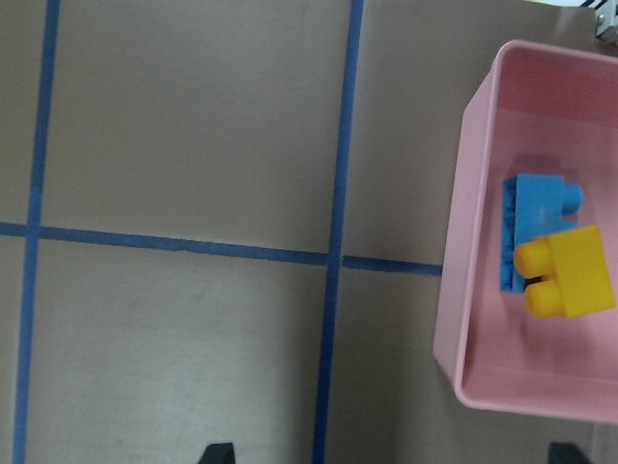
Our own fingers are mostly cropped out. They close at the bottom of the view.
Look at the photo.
Left of the end effector or right of it, where's the yellow brick? Reply in plain English.
The answer is right.

What depth would a depth sensor at the camera report for the yellow brick, in centimeters? Reply in plain English.
Roughly 36.7 cm.

In the robot's wrist image, does the tool tip move up or down to aim at the yellow brick? Reply in plain English.
Go up to aim at the yellow brick.

